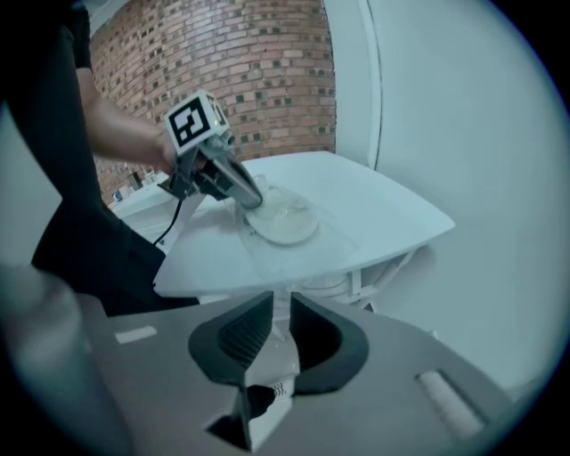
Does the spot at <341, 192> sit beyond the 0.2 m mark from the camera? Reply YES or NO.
YES
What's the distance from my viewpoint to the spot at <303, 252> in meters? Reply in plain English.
Seen from the camera, the spot at <303, 252> lies at a depth of 0.184 m.
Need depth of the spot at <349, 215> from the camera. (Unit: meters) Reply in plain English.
The spot at <349, 215> sits 0.237 m from the camera.
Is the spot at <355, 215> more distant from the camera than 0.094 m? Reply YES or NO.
YES
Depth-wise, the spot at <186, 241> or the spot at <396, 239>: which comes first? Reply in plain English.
In the comparison between the spot at <186, 241> and the spot at <396, 239>, the closer to the camera is the spot at <396, 239>.
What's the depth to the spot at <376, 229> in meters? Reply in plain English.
Relative to the camera, the spot at <376, 229> sits at a depth of 0.201 m.
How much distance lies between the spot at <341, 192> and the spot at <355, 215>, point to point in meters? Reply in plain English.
The distance of the spot at <341, 192> from the spot at <355, 215> is about 0.100 m.
